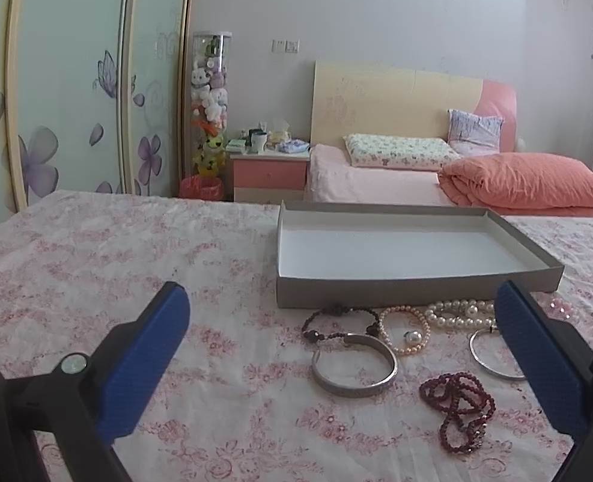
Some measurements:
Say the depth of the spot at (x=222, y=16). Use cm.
204.6
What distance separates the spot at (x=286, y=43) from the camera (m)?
2.127
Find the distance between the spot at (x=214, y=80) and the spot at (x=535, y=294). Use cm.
211.7
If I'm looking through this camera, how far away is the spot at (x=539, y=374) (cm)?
7.4
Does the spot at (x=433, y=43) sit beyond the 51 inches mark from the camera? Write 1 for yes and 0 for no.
1
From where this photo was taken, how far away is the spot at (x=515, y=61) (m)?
2.122
